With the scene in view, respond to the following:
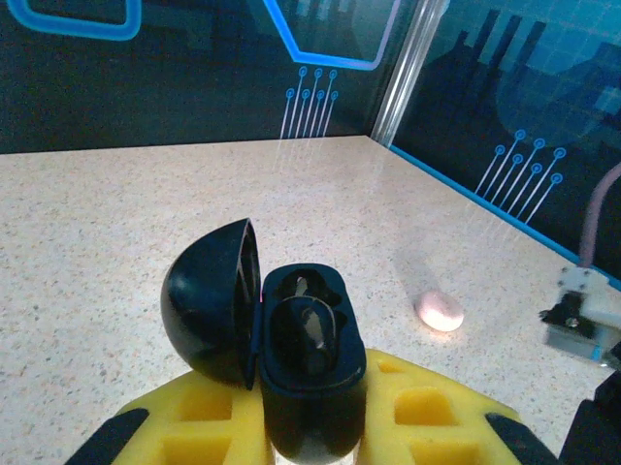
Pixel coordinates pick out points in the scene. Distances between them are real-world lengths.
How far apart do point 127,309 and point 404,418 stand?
0.988 ft

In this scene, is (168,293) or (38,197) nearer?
(168,293)

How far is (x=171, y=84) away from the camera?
1.748 ft

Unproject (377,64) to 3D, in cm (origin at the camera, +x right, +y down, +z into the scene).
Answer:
(13.8, -34.2, 76.7)

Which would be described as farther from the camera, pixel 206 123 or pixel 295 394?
pixel 206 123

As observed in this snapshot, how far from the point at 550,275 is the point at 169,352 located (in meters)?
0.52

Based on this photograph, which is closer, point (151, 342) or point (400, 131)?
point (151, 342)

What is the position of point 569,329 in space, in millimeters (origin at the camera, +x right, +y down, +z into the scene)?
(156, 59, 226)

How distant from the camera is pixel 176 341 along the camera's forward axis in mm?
62

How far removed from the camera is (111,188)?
448mm

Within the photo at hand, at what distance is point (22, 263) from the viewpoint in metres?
0.33

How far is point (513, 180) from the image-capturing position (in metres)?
0.70

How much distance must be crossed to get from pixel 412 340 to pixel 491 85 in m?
0.55

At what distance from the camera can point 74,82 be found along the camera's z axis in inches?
18.06

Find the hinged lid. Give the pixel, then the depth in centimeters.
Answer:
(209, 300), 6.0 centimeters

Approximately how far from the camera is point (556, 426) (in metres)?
0.32

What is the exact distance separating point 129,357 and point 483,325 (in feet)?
1.15

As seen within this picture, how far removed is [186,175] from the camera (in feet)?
1.69
